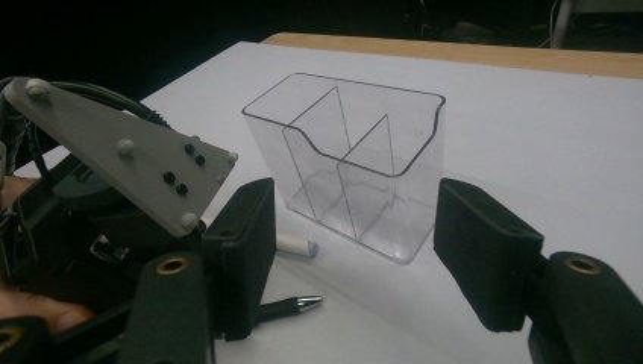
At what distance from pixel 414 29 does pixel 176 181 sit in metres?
2.09

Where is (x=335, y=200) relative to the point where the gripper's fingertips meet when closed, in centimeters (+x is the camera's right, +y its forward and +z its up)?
(0.1, 11.6, -0.7)

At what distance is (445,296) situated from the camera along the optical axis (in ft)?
0.69

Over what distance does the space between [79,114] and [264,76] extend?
1.462 feet

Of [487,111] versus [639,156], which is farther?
[487,111]

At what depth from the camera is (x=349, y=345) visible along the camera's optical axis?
0.20 metres

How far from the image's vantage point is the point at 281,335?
214 millimetres

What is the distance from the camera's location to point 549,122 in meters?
0.31

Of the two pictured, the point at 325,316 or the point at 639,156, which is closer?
the point at 325,316

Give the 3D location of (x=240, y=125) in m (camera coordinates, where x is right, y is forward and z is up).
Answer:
(-0.106, 0.434, 0.075)

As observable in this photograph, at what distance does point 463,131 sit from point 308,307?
8.86 inches

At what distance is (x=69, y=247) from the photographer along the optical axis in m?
0.14

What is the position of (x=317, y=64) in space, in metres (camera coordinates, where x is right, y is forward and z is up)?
(-0.006, 0.523, 0.186)

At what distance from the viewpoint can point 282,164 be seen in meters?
0.25

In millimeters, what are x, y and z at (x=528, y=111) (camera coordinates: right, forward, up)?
(206, 326, 70)

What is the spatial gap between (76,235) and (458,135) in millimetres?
307

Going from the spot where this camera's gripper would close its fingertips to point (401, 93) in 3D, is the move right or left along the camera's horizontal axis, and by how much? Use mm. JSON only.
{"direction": "right", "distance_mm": 42}

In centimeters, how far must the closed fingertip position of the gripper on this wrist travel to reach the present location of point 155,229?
9.6

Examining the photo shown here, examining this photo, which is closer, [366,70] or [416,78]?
[416,78]

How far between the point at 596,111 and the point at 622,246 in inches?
6.19

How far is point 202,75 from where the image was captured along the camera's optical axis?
599mm

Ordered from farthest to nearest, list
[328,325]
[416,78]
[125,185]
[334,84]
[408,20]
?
[408,20], [416,78], [334,84], [328,325], [125,185]

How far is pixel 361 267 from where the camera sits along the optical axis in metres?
0.24

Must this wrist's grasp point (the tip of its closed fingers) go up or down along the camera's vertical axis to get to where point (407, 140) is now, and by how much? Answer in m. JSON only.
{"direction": "up", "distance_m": 0.036}

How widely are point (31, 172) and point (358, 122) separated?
18.91 inches

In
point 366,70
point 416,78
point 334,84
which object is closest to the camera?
point 334,84

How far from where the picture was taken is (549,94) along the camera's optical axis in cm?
33.6
